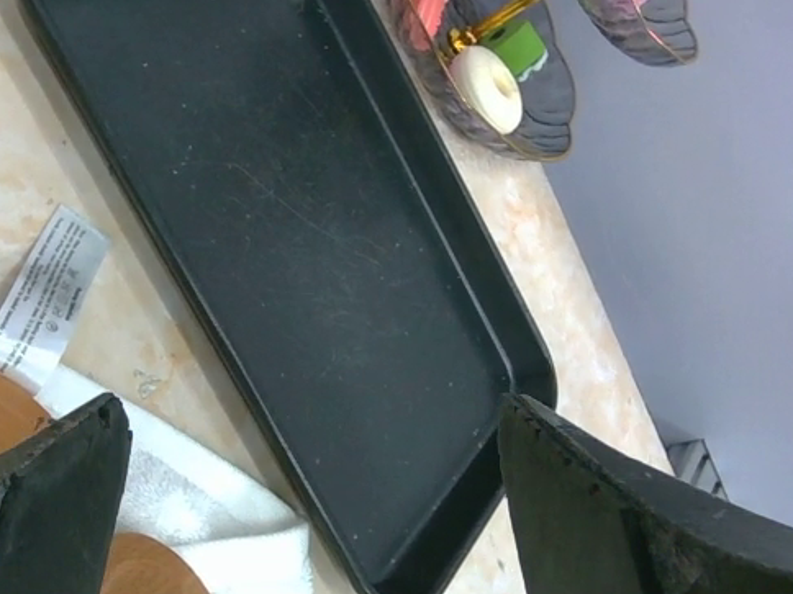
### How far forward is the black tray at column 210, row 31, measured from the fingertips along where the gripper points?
27.4 cm

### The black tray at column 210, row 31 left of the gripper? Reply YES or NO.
YES

